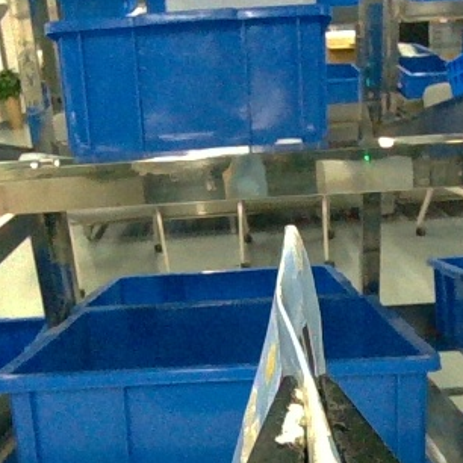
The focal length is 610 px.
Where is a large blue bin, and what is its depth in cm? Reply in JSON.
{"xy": [224, 77], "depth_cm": 76.0}
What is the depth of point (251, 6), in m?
0.743
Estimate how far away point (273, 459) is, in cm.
7.7
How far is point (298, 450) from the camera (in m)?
0.079
